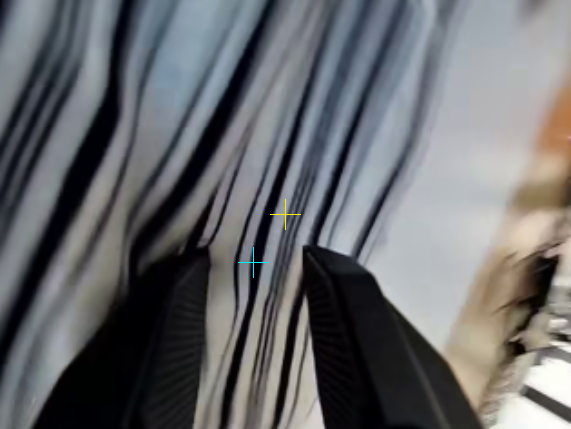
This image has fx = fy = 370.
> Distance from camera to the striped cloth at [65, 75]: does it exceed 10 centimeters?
No
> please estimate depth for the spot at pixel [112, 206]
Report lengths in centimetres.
7.7 centimeters
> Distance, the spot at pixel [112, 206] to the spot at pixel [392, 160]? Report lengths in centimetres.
9.9 centimeters
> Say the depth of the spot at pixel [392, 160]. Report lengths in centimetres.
13.9 centimeters
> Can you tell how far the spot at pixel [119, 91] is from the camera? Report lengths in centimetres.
7.2 centimeters
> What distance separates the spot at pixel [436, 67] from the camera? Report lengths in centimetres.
14.7 centimeters
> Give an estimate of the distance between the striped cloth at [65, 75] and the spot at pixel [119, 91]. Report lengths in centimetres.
0.9 centimeters
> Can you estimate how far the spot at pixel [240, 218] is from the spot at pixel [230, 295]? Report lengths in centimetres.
2.4 centimeters
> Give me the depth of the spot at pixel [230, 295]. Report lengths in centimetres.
10.8 centimeters
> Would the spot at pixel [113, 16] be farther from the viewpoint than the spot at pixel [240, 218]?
No
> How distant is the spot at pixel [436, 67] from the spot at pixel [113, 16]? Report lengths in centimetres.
12.1 centimeters
